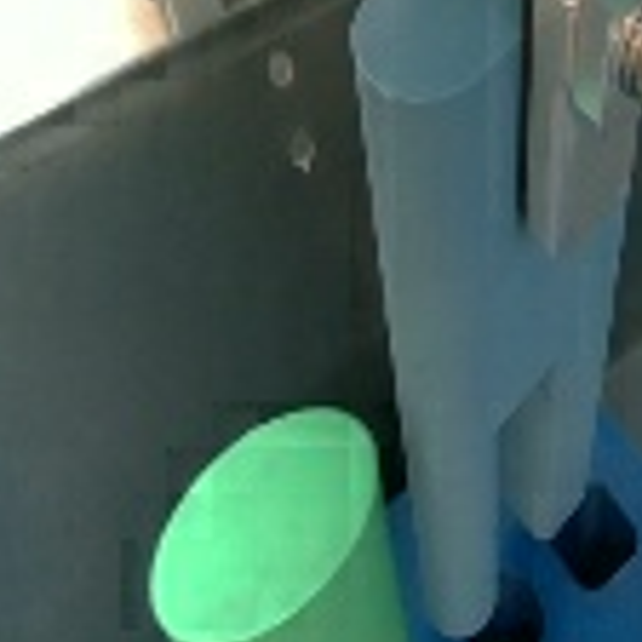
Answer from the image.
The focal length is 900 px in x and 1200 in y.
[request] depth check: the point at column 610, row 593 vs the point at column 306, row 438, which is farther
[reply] The point at column 610, row 593 is the more distant one.
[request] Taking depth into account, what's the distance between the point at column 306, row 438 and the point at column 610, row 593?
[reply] About 12.3 cm apart.
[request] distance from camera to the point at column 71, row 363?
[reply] It's 25.9 cm away.
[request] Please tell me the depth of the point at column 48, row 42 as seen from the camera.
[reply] It's roughly 31.4 cm from the lens.
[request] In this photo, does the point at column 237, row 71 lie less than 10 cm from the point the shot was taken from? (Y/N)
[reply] N
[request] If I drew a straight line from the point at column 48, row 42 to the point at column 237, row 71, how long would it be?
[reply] Looks like 9.7 cm.
